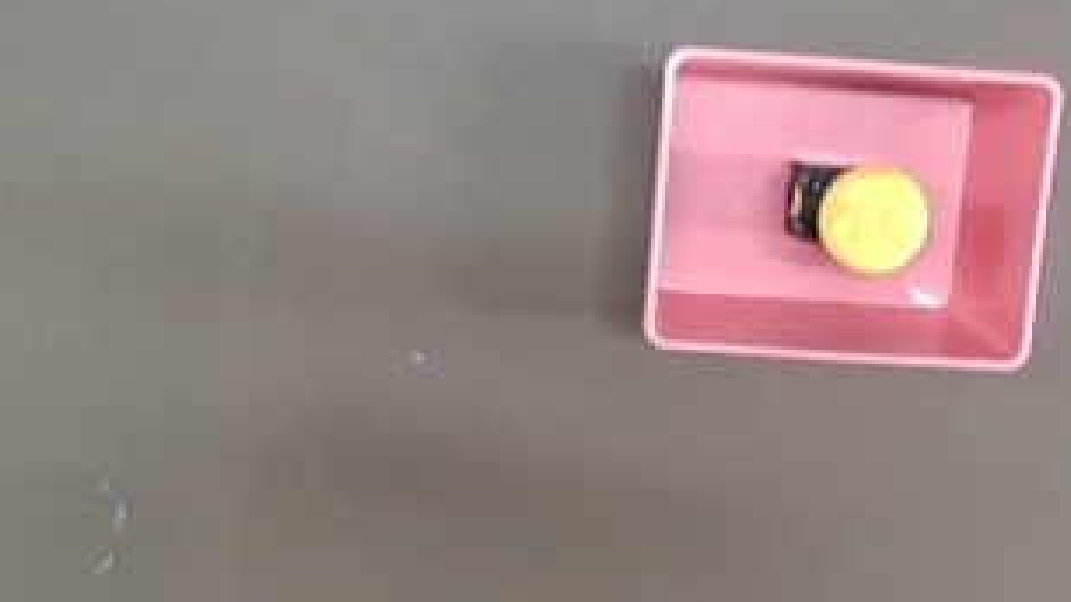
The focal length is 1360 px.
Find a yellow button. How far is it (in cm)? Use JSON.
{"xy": [873, 204], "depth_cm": 46.3}
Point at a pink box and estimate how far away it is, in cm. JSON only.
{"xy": [740, 285], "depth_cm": 56.4}
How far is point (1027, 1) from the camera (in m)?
0.552
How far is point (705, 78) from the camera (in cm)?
54.8
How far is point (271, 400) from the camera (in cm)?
56.5
